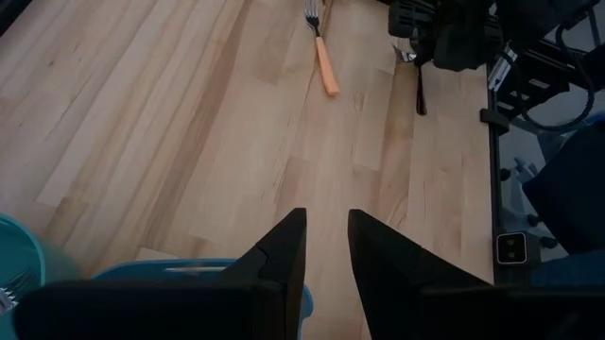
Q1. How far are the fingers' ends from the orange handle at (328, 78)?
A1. approx. 40.6 centimetres

